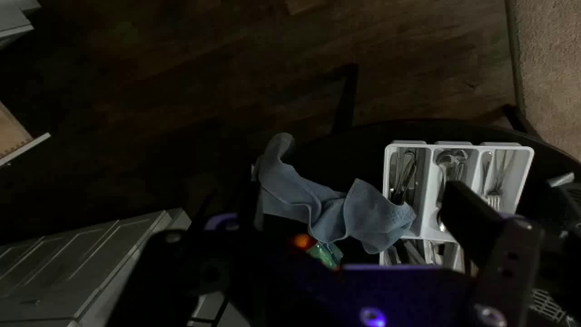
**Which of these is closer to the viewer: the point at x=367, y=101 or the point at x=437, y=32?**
The point at x=437, y=32

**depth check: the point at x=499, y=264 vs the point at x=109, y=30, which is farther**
The point at x=109, y=30

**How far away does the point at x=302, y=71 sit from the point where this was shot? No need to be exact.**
1.3 m

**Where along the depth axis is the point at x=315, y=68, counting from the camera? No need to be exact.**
1.3 m

